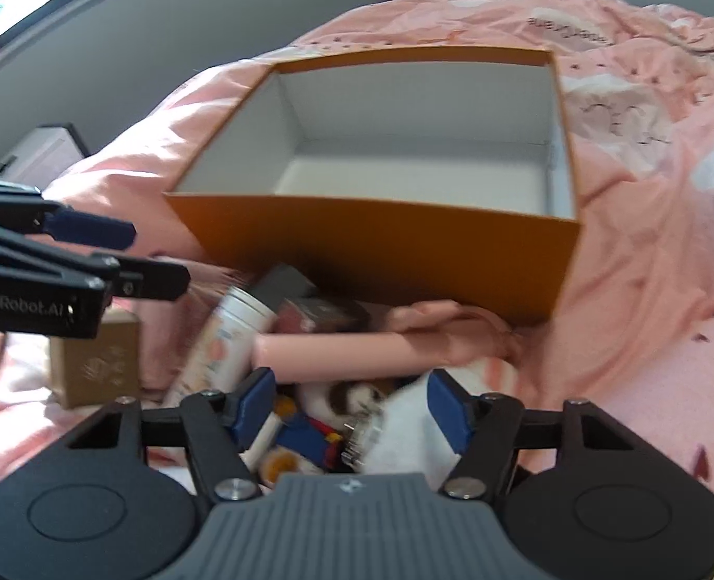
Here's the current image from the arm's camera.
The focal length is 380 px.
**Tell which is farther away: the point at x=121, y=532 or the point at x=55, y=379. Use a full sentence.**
Between the point at x=121, y=532 and the point at x=55, y=379, the greater distance from the camera belongs to the point at x=55, y=379.

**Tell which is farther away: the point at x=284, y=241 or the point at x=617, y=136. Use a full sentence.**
Between the point at x=284, y=241 and the point at x=617, y=136, the greater distance from the camera belongs to the point at x=617, y=136.

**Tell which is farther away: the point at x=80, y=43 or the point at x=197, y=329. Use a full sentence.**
Between the point at x=80, y=43 and the point at x=197, y=329, the greater distance from the camera belongs to the point at x=80, y=43.

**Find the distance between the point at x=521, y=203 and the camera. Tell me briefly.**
The point at x=521, y=203 sits 331 millimeters from the camera.

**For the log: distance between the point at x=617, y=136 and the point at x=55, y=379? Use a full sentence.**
distance from the point at x=617, y=136 to the point at x=55, y=379 is roughly 582 millimeters

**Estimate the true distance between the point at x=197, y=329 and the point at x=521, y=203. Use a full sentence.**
A string stretched from the point at x=197, y=329 to the point at x=521, y=203 would measure 294 millimeters.

